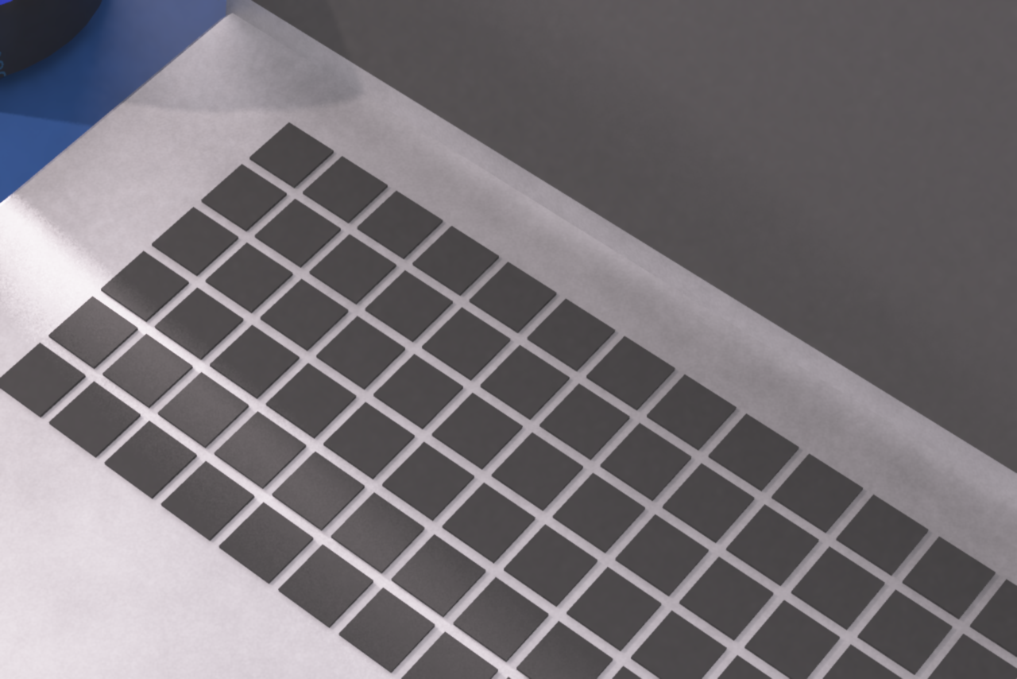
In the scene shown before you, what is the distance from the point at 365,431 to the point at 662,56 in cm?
11.7

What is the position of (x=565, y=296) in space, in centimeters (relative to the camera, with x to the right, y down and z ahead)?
(1.5, -1.1, 64.9)

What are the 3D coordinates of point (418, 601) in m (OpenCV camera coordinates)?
(-0.021, 0.062, 0.595)

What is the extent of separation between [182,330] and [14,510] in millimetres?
65

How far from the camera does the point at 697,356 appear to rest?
63.8cm

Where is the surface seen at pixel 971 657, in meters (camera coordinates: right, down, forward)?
(0.108, 0.074, 0.586)

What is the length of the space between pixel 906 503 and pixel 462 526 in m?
0.108

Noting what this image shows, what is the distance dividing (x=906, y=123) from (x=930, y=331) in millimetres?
56

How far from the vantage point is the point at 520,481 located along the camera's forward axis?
2.014 ft

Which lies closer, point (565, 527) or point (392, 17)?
point (565, 527)

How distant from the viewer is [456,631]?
0.590 meters

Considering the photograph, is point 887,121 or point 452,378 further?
point 452,378

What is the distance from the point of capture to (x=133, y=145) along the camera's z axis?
2.223ft

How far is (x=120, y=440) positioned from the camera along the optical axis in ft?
2.038

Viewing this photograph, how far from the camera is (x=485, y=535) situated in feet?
1.984

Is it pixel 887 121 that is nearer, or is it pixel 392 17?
pixel 887 121

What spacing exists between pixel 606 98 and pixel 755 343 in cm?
7.3

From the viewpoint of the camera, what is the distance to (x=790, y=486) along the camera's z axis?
2.014 ft

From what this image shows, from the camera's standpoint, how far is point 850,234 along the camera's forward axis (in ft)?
1.973

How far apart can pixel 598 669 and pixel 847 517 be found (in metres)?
0.074

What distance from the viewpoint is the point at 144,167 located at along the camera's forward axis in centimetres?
67.3
